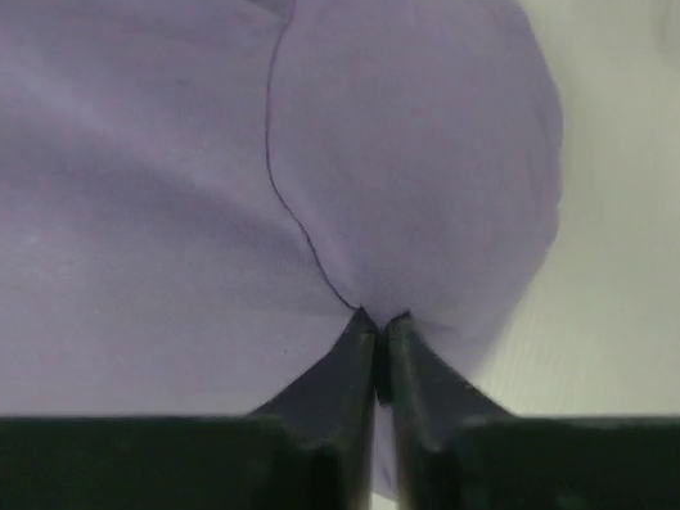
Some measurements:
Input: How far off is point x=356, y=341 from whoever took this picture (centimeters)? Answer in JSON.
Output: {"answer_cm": 11.2}
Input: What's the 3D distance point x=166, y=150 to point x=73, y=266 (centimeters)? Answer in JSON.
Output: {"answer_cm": 6.4}
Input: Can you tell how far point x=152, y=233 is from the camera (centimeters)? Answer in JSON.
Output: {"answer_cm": 23.6}
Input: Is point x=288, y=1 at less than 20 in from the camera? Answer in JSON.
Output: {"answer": true}
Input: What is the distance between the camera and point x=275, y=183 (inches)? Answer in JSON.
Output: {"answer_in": 9.0}
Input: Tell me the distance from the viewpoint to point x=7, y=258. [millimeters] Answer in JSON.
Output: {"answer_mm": 240}
